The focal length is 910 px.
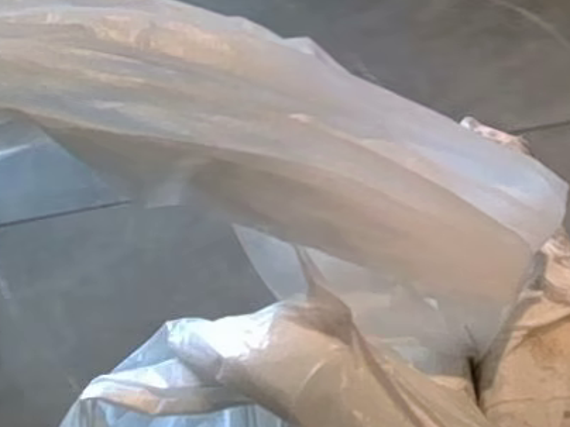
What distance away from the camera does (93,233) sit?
979 millimetres

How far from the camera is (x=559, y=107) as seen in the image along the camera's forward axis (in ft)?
3.364

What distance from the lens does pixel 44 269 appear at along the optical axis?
955mm

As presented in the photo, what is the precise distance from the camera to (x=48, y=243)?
3.206 ft

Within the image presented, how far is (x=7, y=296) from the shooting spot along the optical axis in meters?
0.938

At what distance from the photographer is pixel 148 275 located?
36.79 inches

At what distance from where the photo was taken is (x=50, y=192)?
40.26 inches
